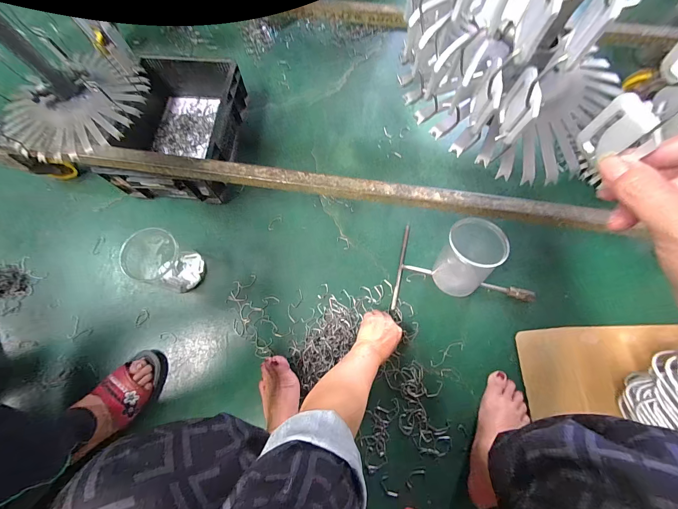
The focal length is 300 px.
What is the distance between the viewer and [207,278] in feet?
2.143

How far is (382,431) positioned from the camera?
0.556m

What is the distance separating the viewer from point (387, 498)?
519mm

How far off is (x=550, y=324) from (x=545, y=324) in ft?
0.034

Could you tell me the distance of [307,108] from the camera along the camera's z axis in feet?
2.640

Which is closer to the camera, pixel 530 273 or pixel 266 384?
pixel 266 384

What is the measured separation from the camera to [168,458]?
8.85 inches

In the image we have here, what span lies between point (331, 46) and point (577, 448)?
3.330 ft

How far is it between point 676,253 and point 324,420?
0.272 m

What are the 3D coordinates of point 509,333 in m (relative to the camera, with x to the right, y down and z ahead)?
(0.352, 0.163, 0.608)

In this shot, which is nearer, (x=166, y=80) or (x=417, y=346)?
(x=417, y=346)

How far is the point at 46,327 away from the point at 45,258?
175mm

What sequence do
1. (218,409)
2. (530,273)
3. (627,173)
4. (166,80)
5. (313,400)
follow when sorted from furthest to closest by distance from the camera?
(166,80) → (530,273) → (218,409) → (313,400) → (627,173)

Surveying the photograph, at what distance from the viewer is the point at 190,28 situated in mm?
921

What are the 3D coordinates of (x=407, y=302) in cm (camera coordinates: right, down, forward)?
(14.5, 10.2, 62.7)

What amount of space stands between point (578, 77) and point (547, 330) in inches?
19.73

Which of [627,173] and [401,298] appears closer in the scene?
[627,173]

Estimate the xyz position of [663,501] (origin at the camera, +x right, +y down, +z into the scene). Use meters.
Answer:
(0.208, 0.158, 0.190)

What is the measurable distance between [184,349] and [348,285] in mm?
364

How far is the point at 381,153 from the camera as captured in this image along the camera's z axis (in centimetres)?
73.9

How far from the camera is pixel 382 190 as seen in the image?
0.537m

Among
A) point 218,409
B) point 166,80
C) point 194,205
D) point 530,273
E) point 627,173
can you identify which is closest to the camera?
point 627,173

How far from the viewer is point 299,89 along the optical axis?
2.717 ft
